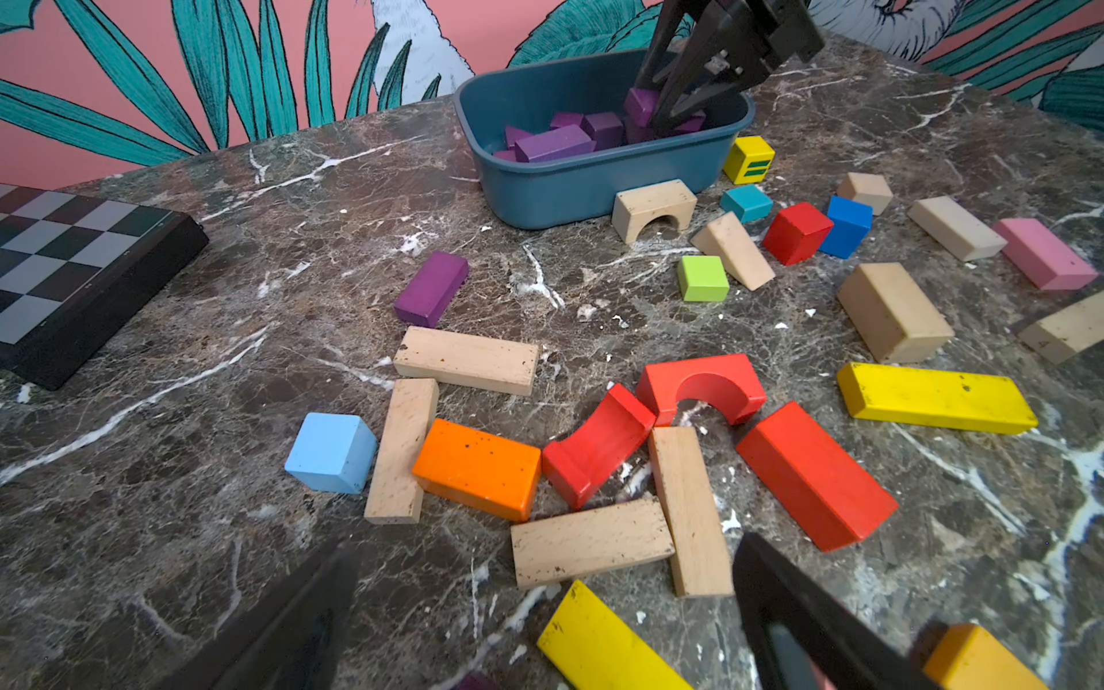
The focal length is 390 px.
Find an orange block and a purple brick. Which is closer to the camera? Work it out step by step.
Orange block: at (473, 468), depth: about 19.0 cm
Purple brick: at (565, 142), depth: about 33.0 cm
Depths: 19.0 < 33.0
Answer: orange block
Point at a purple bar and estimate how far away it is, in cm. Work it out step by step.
Position in the image: (427, 295)
Opposite edges: (409, 323), (452, 255)
Span in pixels = sqrt((452 - 409)^2 + (323 - 255)^2) = 80 px
Real span: about 6.1 cm
Distance from the camera = focal length * real span / span in pixels = 390 * 6.1 / 80 = 29.7 cm
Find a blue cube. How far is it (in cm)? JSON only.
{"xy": [331, 456], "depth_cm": 19.3}
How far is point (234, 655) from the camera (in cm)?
6.1
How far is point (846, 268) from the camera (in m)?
0.31
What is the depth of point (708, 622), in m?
0.18
